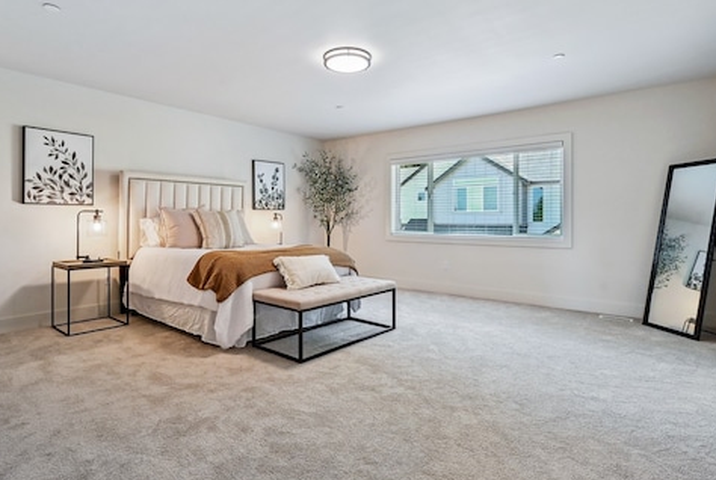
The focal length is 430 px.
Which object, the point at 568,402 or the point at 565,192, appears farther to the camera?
the point at 565,192

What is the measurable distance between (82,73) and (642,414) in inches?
195

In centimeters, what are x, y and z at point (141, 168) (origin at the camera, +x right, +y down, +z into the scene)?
(-244, -81, 474)

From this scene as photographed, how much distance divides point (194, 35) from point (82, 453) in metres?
2.69

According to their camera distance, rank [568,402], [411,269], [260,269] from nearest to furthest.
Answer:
1. [568,402]
2. [260,269]
3. [411,269]

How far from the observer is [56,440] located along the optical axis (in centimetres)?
203

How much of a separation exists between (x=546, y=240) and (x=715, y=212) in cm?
159

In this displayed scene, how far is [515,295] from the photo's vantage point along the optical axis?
5.32 metres

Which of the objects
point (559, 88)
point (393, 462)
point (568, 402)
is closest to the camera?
point (393, 462)

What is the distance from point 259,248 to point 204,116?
2.11 m

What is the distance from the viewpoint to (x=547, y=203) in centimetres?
519

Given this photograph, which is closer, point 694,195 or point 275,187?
point 694,195

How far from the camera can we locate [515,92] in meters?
4.47

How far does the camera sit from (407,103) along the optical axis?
4.87 meters

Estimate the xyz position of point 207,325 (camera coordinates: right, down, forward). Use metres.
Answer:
(-1.24, 0.69, 3.53)

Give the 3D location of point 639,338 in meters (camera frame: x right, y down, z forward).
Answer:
(2.43, 0.85, 3.81)

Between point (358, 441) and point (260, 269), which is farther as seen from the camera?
point (260, 269)

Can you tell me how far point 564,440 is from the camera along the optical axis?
6.85 feet

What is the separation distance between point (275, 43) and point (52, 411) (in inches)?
109

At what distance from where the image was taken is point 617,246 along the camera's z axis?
4.65 m

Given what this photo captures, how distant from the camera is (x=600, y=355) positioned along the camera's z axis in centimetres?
334

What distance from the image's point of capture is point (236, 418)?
226cm

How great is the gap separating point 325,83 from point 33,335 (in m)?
3.48
